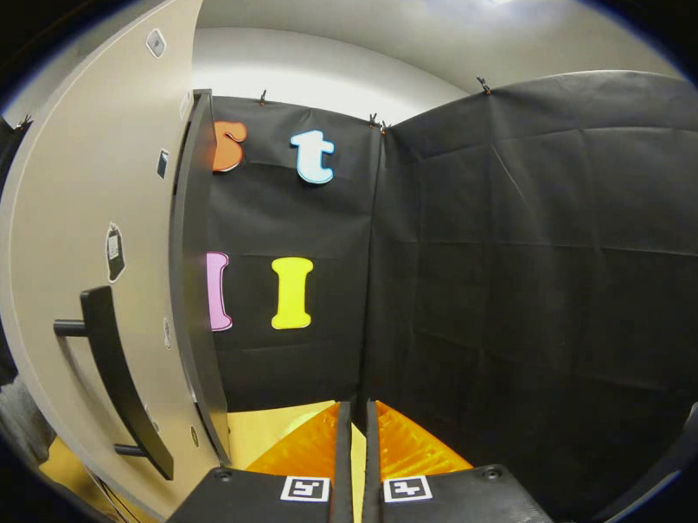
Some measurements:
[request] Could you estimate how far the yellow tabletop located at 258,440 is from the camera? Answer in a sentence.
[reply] From the viewpoint of this photo, the yellow tabletop located at 258,440 is 52.6 cm away.
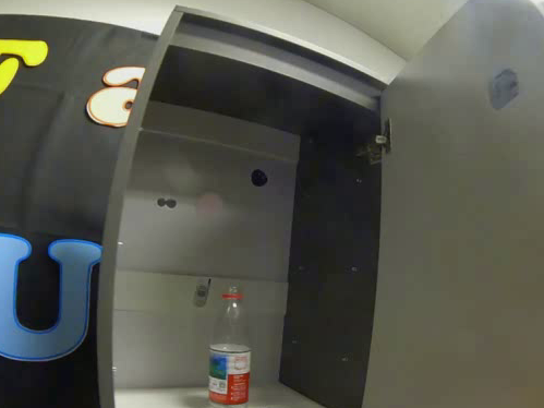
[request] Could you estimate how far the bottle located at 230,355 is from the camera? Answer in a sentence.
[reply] From the viewpoint of this photo, the bottle located at 230,355 is 45.0 cm away.
